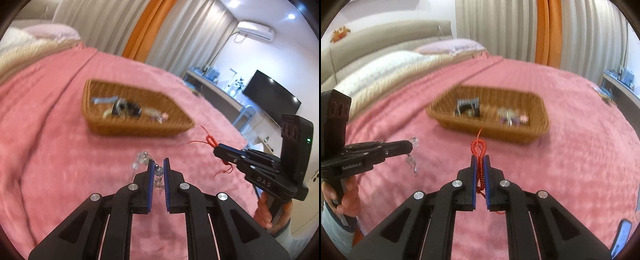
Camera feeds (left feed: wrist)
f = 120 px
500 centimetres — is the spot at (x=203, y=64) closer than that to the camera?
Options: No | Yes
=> Yes
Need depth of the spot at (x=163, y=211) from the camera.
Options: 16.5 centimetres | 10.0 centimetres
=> 16.5 centimetres
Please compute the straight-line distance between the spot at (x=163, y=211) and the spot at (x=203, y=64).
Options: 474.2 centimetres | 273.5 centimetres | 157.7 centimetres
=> 273.5 centimetres
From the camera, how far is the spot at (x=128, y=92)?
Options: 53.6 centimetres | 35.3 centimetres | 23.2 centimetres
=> 35.3 centimetres
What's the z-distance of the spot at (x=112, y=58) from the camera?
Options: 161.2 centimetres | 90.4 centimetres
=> 90.4 centimetres
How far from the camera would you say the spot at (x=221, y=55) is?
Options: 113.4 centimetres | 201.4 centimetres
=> 201.4 centimetres
